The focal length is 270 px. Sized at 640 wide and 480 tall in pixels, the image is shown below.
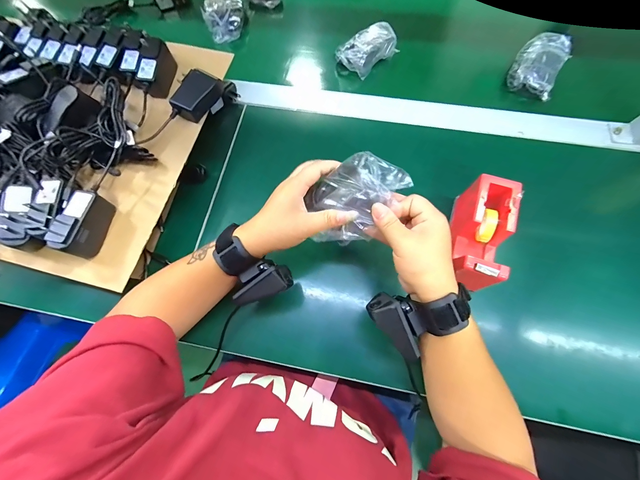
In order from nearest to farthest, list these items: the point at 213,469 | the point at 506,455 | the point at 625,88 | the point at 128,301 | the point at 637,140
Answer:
1. the point at 213,469
2. the point at 506,455
3. the point at 128,301
4. the point at 637,140
5. the point at 625,88

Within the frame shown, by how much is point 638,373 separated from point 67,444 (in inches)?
32.32

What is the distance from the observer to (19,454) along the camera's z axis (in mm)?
154

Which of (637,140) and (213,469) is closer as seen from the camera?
(213,469)

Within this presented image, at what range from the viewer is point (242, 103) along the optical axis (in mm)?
482

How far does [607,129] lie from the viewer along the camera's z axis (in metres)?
0.438

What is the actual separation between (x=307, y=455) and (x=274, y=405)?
56mm

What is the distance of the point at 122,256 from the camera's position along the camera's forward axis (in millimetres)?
338

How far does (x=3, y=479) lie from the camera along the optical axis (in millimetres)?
142

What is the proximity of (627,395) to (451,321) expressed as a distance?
0.539m

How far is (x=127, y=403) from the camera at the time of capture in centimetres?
22.1

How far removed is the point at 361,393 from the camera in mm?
445

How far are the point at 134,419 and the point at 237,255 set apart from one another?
15.4 cm

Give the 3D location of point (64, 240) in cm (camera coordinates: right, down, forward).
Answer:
(-27.6, 0.1, 29.5)

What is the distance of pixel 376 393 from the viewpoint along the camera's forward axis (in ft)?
1.490

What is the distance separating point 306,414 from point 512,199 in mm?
335

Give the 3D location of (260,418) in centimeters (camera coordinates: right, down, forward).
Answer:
(-5.5, 16.6, 25.4)

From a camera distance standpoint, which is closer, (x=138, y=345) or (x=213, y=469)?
(x=213, y=469)

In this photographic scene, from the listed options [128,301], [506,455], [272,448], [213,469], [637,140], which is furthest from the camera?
[637,140]

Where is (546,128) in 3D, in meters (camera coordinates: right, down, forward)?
(0.371, -0.182, 0.447)

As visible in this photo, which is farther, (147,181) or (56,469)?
(147,181)

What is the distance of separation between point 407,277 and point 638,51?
24.41 inches

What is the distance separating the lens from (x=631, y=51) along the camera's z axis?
47.4 cm
